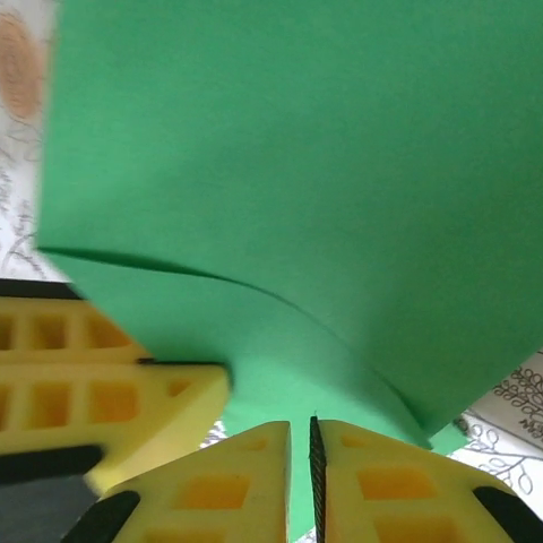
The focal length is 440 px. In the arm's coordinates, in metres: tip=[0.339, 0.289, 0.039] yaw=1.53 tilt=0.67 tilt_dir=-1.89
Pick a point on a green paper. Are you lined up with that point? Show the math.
Green paper: at (422, 174)
Spot straight below the gripper: (347, 402)
Gap right in the image ≈ 0.016 m
Gap up in the image ≈ 0.055 m
Image right, in the arm's axes = (cos(yaw), sin(yaw)) = (cos(1.53), sin(1.53)) = (0.041, 0.999)
Image up, in the arm's axes = (-sin(yaw), cos(yaw)) = (-0.999, 0.041)
Move = gap right × image right + gap up × image up = 0.016 × (0.041, 0.999) + 0.055 × (-0.999, 0.041) = (-0.054, 0.018) m
Goal = tip + move = (0.339, 0.289) + (-0.054, 0.018) = (0.285, 0.307) m
Distance to move = √((-0.054)² + 0.018²) = 0.057 m
Lined up (within 0.02 m)? 0.057 ≥ 0.02, so no
